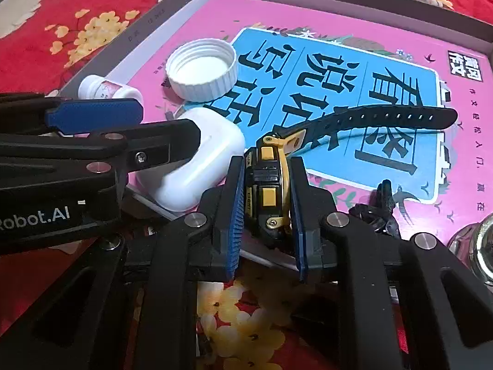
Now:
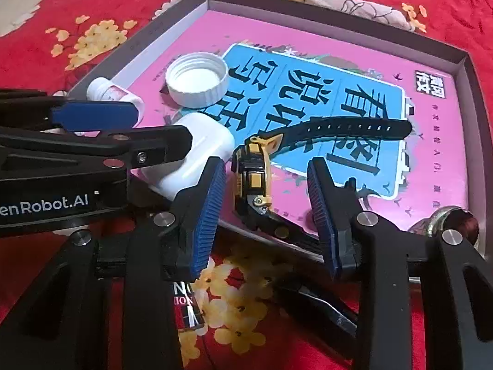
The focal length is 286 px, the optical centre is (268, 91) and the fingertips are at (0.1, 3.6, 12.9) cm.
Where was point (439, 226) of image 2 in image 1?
[491, 239]
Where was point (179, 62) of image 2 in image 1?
[182, 51]
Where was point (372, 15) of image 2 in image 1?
out of view
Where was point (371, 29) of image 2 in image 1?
[396, 6]
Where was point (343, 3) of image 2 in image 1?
out of view
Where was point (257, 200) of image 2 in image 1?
[271, 222]
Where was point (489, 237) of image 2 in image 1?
out of view
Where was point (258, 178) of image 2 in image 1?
[271, 193]
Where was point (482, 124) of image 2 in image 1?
out of view
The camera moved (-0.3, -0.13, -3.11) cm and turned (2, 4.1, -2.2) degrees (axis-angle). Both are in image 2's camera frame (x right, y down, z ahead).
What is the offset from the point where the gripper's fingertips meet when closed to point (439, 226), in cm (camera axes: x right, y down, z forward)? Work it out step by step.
In image 1: (491, 239)
Lens distortion: too large to triangulate
Estimated depth ≈ 11.6 cm
Right of the camera ≈ 8.9 cm
Down from the camera ≈ 7.0 cm
From the fingertips = (right, down, depth) − fingertips = (8.9, 7.0, 11.6) − (0.1, 3.6, 12.9) = (8.8, 3.4, -1.3) cm
Between the fingers? no
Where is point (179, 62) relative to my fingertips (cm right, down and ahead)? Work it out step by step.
In image 1: (182, 51)
Lens distortion: small
With the camera's turn undone = (182, 51) rotated by (-2, -4.1, 2.2) degrees = (161, 57)
Parallax in x = 161 − 179 = -18 px
Pixels from centre = 161 − 268 = -107 px
Depth = (focal length × move right − pixels from centre × move ahead) ÷ parallax = (286 × (-0.3) − (-107) × (-3.11)) ÷ (-18) = (-85.8 − 332.77) ÷ (-18) = -418.57 ÷ (-18) = 23.3 cm
Right of the camera ≈ -7.5 cm
Down from the camera ≈ -2.4 cm
From the fingertips = (right, down, depth) − fingertips = (-7.5, -2.4, 23.3) − (0.1, 3.6, 12.9) = (-7.6, -6.0, 10.4) cm
Between the fingers? no
